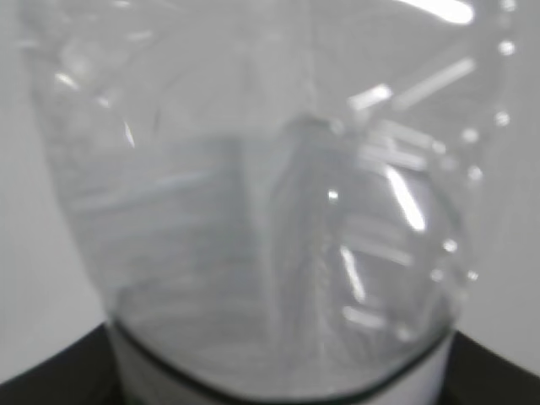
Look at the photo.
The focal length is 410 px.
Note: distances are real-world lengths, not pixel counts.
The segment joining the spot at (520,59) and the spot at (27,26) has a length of 15.5 inches.
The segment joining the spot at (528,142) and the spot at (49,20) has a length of 15.2 inches.
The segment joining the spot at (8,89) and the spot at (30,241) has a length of 4.2 inches.
